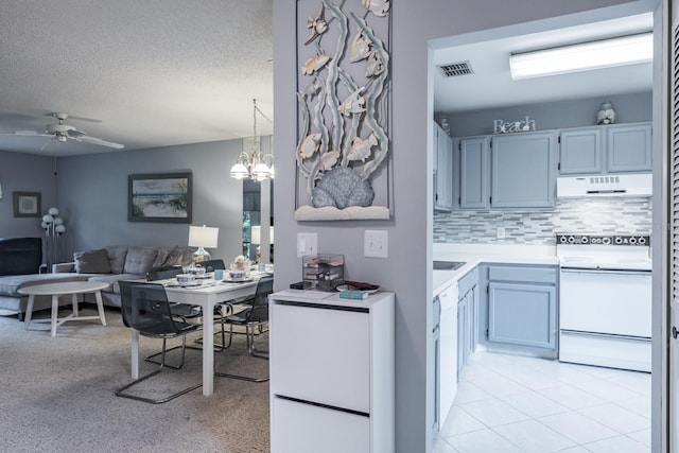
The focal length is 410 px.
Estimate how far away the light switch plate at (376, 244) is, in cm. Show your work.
Opposite edges: (376, 230), (376, 257)
Actual size ≈ 12.4 cm
Size in pixels = 257 − 230 = 27 px
Depth = focal length × actual size / size in pixels = 410 × 12.4 / 27 = 188.3 cm
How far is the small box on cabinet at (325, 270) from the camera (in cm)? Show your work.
Opposite edges: (302, 272), (344, 272)
Actual size ≈ 18.5 cm
Size in pixels = 344 − 302 = 42 px
Depth = focal length × actual size / size in pixels = 410 × 18.5 / 42 = 180.6 cm
